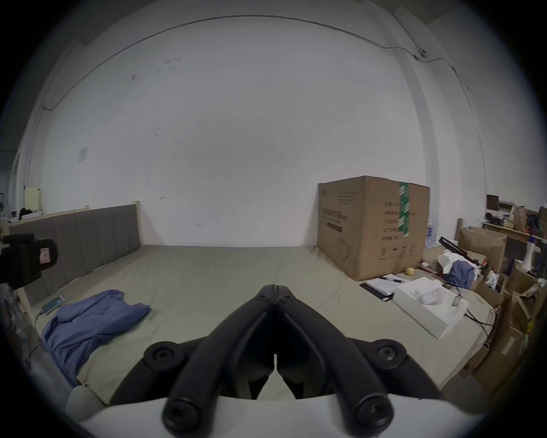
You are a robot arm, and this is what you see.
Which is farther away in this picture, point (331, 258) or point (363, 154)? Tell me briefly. The farther one is point (363, 154).
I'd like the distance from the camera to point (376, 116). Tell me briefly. It's 1.130 meters away.
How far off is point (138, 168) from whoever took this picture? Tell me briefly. About 1.047 meters.
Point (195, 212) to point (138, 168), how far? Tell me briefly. 0.705 meters or so.
